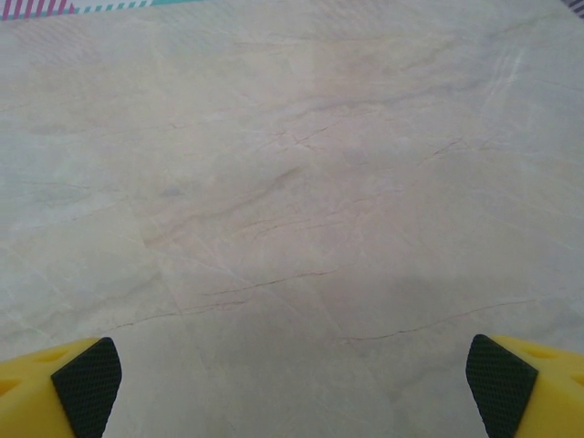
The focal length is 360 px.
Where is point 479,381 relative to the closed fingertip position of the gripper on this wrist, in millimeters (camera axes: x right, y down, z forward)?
(46, 5, -4)

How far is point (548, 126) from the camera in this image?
0.219 m

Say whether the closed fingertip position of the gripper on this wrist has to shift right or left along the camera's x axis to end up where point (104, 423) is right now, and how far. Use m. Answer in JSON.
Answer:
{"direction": "left", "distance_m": 0.047}

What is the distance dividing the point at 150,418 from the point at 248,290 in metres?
0.065

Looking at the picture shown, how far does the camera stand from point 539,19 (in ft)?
0.956

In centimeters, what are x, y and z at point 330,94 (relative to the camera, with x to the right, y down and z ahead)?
(3.0, -8.9, 25.3)

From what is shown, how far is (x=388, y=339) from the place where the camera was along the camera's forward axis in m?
0.152

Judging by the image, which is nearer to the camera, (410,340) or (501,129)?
(410,340)

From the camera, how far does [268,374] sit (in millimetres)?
147

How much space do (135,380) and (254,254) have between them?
0.076 metres

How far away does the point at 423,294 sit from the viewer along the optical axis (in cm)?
16.3

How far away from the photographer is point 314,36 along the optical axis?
30.0 cm

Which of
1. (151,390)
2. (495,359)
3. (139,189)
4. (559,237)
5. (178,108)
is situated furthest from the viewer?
(178,108)

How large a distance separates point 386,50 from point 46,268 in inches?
10.86

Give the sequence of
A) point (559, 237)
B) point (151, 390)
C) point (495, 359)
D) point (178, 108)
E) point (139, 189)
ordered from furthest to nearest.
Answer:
point (178, 108), point (139, 189), point (559, 237), point (151, 390), point (495, 359)

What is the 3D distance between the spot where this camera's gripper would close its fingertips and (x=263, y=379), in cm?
6.3

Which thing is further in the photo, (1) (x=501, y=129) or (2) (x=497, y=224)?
(1) (x=501, y=129)

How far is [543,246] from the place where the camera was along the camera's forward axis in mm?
172

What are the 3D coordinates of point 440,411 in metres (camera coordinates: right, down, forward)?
(0.058, 0.073, 0.135)

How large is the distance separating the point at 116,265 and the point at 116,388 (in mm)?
102

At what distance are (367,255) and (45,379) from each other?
0.139 m

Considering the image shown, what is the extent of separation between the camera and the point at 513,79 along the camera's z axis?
0.249m

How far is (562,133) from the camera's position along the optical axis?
0.215m

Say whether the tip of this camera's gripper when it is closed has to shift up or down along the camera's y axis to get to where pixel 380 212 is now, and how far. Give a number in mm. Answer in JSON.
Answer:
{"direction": "up", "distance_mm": 39}

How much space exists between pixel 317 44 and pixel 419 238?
0.195 meters

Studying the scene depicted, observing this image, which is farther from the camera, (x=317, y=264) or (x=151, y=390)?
(x=317, y=264)

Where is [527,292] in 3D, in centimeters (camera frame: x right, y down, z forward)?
(10.8, 3.2, 15.9)
